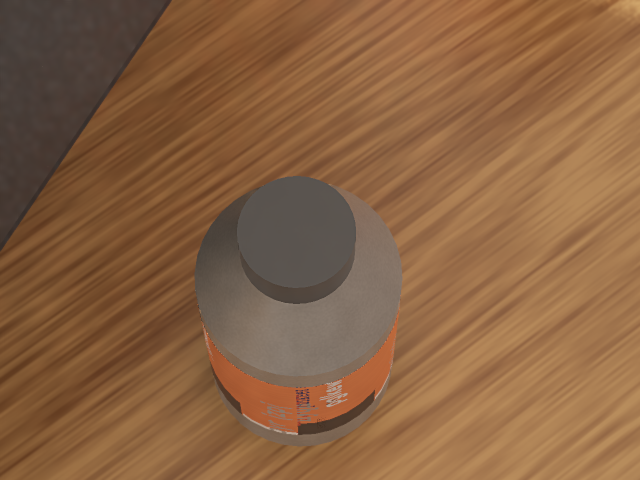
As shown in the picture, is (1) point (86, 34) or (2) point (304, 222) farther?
(1) point (86, 34)

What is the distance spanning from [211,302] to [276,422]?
0.206 feet

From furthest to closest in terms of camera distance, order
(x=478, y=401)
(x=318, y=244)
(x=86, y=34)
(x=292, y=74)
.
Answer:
(x=292, y=74) → (x=478, y=401) → (x=86, y=34) → (x=318, y=244)

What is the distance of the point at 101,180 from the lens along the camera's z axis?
58.8cm

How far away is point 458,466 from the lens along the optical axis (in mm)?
556

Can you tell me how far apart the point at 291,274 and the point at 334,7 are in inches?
6.91

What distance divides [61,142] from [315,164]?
0.268 ft

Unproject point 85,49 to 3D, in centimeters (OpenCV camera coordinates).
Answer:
(-6.7, -5.5, 52.6)

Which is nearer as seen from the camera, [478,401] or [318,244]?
[318,244]

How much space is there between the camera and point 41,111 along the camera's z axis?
51.9 cm

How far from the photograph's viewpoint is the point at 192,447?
21.98 inches

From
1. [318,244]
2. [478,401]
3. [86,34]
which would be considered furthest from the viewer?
[478,401]

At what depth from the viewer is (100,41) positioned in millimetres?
539

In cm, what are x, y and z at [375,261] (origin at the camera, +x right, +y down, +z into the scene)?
(1.5, 0.6, 48.3)

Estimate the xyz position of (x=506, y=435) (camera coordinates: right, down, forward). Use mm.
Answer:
(57, 60, 559)

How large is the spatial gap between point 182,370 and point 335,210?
0.124m

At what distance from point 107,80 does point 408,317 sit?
12.2 centimetres

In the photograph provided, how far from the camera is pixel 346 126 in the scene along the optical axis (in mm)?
594

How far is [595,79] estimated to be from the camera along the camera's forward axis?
0.600 m

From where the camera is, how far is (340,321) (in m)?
0.476

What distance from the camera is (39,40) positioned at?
1.538ft

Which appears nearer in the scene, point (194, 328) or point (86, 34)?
point (86, 34)

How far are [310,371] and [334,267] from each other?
0.039 metres
